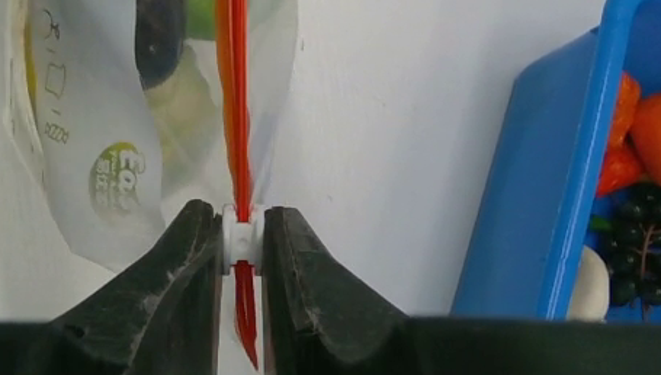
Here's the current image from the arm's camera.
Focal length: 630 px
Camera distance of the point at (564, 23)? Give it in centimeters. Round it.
53

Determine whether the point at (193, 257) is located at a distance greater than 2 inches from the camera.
yes

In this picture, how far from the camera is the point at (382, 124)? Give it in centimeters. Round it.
46

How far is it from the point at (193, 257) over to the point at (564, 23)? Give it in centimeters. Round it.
50

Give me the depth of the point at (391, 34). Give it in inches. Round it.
18

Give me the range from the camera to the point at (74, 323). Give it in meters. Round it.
0.07

